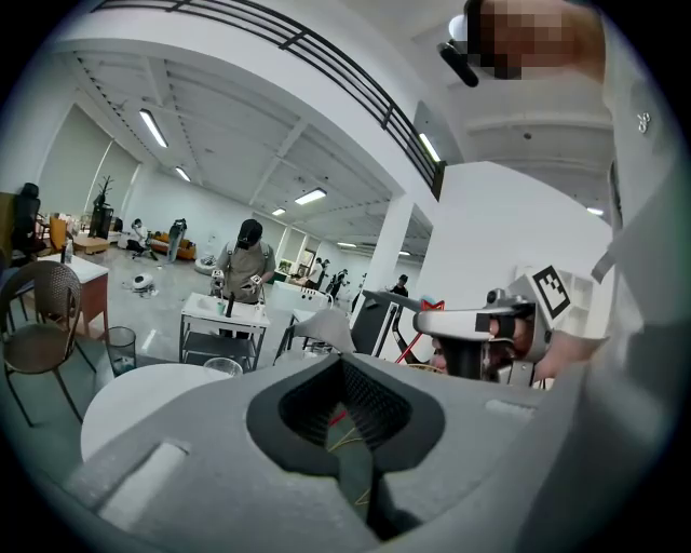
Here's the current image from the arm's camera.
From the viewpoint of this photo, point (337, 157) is 199 cm away.
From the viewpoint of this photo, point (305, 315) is 180 cm away.
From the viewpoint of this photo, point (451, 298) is 209 cm away.
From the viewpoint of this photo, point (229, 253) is 128 cm away.
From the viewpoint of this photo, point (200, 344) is 107 cm away.
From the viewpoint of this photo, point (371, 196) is 282 cm away.
